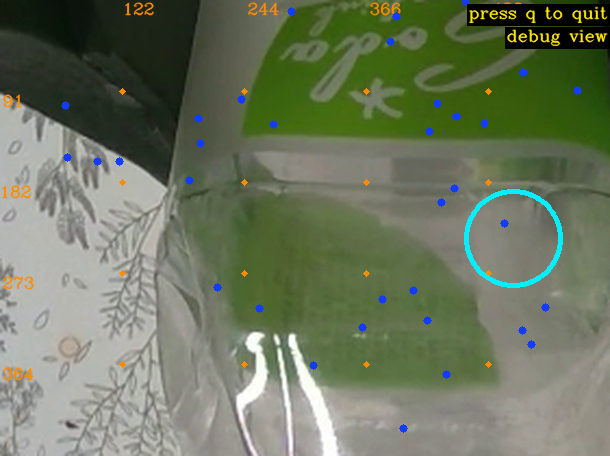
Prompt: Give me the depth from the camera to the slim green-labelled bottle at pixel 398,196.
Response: Around 82mm.

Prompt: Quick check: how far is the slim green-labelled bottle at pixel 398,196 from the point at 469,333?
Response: I get 15mm.

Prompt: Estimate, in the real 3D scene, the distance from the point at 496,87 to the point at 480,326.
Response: Approximately 25mm.

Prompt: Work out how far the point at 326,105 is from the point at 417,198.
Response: About 14mm apart.

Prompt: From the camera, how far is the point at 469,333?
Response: Its depth is about 78mm.

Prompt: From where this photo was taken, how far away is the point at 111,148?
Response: I'd say 108mm.

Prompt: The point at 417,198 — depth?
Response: I'd say 82mm.

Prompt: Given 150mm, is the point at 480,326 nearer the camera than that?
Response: Yep

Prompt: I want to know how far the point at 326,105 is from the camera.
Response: 88mm or so.

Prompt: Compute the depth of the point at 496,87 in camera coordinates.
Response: It's about 87mm away.

